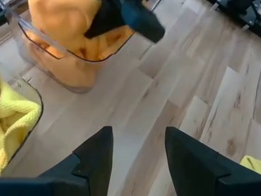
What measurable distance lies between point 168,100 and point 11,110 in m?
0.279

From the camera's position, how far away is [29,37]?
0.285 metres

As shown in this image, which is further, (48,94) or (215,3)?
(215,3)

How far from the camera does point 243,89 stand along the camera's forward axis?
1.640 feet

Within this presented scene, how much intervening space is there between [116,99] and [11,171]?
193 millimetres

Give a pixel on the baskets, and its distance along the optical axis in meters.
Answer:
(38,37), 0.280 meters

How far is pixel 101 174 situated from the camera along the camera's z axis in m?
0.072

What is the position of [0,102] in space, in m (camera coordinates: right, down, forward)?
(-0.139, 0.005, 0.217)

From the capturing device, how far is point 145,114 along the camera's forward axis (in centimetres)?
37.7

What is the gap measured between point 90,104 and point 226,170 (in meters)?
0.301

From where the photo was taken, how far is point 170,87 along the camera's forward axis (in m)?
0.426

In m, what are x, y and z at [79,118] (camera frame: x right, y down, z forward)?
(-0.082, 0.034, 0.331)

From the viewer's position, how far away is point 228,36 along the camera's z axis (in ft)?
1.909

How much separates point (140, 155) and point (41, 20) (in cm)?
24.6

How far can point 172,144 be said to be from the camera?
0.305ft

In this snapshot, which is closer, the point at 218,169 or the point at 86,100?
the point at 218,169

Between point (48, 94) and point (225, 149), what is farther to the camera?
point (225, 149)

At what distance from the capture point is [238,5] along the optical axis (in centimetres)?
60.6
